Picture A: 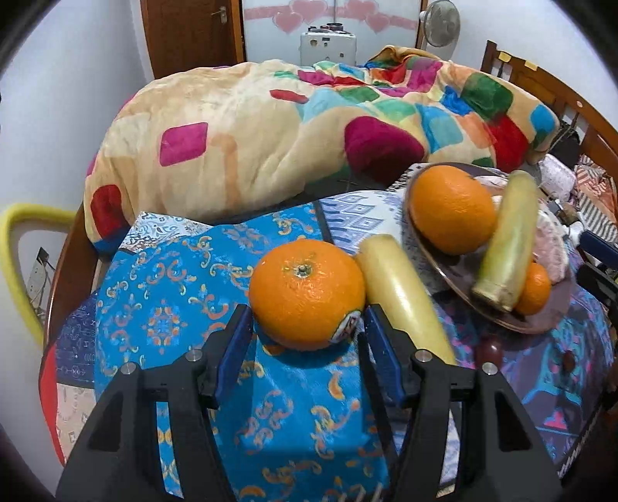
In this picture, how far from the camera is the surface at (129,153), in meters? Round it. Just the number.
0.34
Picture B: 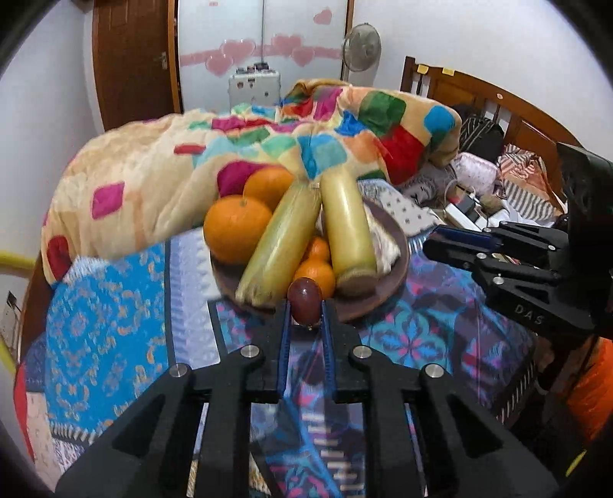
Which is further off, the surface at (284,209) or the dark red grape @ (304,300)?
surface at (284,209)
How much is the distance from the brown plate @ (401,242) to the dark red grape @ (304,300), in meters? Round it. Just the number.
0.15
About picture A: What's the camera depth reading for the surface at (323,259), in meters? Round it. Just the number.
0.12
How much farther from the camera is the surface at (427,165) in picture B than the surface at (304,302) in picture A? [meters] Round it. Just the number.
0.54
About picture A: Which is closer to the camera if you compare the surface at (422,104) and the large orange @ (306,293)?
large orange @ (306,293)
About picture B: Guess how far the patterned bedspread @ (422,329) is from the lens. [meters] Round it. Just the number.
0.18
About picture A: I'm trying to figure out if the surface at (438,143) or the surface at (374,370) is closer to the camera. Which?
surface at (374,370)
